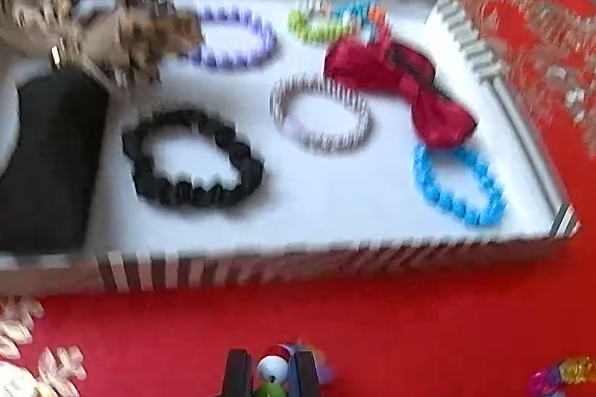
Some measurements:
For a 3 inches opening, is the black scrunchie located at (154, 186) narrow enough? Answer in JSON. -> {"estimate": true}
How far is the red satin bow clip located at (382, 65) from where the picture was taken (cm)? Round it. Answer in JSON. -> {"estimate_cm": 27}
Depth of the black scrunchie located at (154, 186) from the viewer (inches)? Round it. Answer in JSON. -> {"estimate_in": 8}
